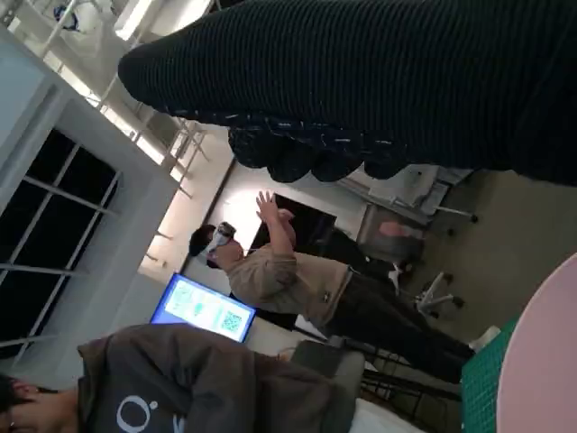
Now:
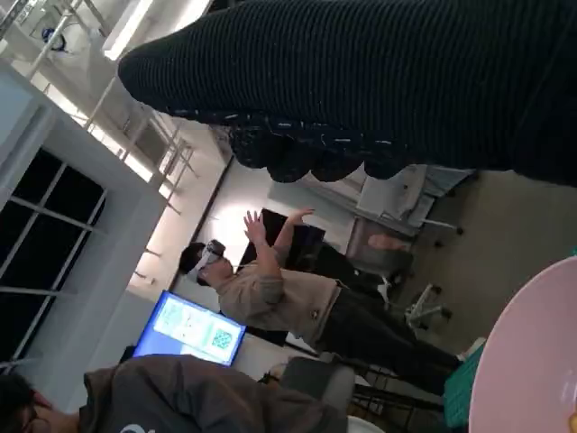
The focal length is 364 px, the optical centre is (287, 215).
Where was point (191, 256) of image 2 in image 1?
[202, 238]
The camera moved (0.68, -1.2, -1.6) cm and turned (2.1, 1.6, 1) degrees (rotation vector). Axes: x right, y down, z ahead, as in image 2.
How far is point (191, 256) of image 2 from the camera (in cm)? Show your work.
Same point in image 1: (202, 238)
Lens distortion: small
With the camera's turn undone = (202, 238) rotated by (-2.1, -1.6, -1) degrees = (191, 253)
Shift in y = 253 - 256 = -3 px, too small to triangulate
Estimated depth ≈ 163.3 cm
